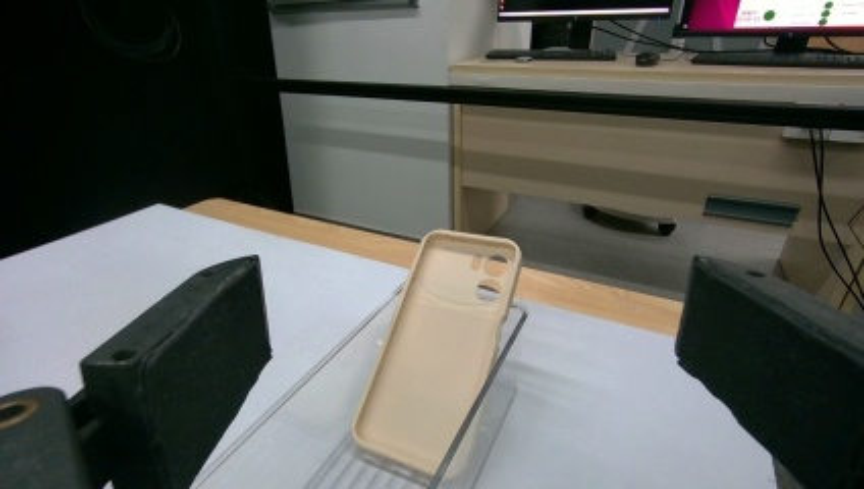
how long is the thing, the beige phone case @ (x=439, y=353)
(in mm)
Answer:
167 millimeters
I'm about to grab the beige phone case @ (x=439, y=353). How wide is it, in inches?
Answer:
3.0 inches
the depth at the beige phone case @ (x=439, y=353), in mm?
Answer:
307 millimeters
